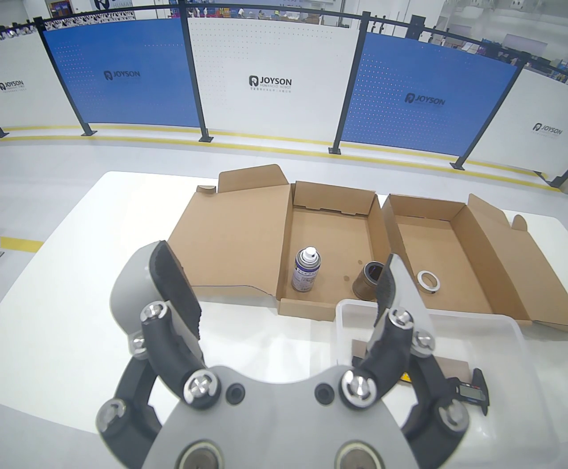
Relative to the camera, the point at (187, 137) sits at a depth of 2.4 m.
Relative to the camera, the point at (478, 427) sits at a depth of 0.3 m.
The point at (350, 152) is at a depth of 2.4 m.
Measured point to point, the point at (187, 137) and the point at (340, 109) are 1.7 m apart.
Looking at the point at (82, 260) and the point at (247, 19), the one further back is the point at (247, 19).
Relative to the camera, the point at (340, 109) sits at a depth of 2.1 m.
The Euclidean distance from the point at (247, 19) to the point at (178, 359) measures 2.4 m.
